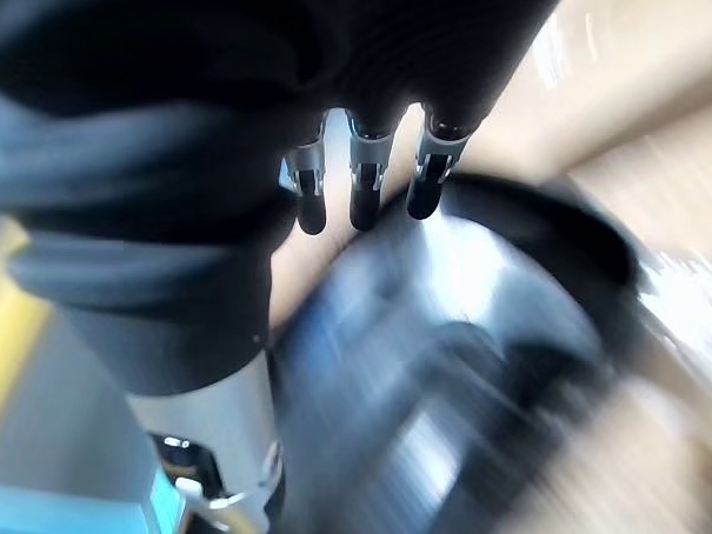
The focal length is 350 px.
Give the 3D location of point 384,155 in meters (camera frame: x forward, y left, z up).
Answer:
(0.132, -0.010, 0.040)

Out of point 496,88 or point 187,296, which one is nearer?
point 187,296

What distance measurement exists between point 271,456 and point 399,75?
96 millimetres

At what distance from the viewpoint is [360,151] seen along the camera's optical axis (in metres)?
0.128

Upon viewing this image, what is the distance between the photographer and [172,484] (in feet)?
0.267

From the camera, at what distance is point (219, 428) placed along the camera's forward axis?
7.8cm

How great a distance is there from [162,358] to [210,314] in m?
0.014

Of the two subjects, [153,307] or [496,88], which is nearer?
[153,307]

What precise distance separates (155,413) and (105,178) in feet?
0.164

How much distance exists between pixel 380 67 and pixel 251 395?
0.073m

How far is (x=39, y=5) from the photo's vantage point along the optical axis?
0.038 metres

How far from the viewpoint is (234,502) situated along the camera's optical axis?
90 mm

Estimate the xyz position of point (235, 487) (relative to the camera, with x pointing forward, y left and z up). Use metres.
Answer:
(0.088, 0.030, -0.056)

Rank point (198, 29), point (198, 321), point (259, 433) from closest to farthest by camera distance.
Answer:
1. point (198, 29)
2. point (198, 321)
3. point (259, 433)

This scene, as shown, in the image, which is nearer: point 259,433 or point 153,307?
point 153,307

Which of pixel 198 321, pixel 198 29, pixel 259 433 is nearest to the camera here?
pixel 198 29

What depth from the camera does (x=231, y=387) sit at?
0.076 meters

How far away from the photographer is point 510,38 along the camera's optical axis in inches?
2.79

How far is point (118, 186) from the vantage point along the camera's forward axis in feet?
0.160

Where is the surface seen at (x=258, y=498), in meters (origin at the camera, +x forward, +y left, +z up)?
(0.094, 0.027, -0.063)

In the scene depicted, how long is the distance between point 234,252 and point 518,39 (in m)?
0.068

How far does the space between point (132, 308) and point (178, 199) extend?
0.073 ft

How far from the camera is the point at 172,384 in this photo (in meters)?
0.069
